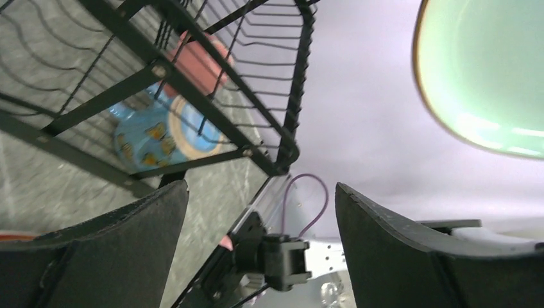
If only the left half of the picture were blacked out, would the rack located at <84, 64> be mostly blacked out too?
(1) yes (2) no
(1)
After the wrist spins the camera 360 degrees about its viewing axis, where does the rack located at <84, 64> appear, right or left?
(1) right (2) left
(2)
